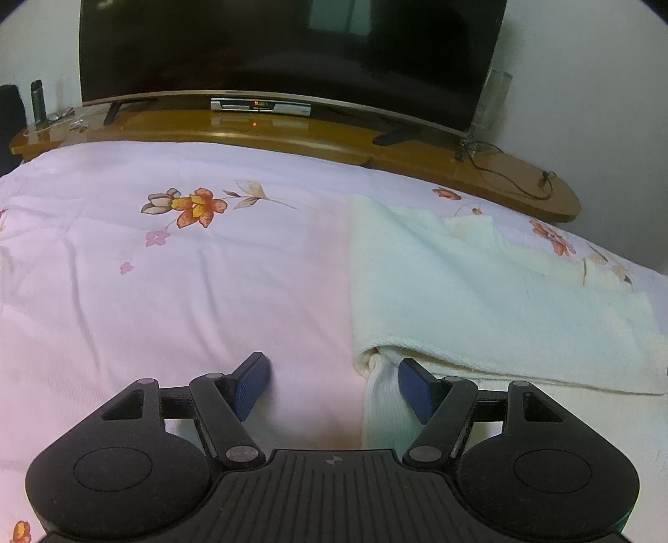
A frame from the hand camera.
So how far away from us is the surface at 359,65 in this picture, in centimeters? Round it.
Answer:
60 cm.
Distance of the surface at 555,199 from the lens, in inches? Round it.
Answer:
27 in.
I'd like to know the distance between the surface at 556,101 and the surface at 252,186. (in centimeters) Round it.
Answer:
107 cm.
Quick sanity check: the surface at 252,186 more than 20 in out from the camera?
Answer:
No.
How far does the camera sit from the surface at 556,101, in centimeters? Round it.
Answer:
71 cm.
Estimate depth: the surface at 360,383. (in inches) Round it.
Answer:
6 in.
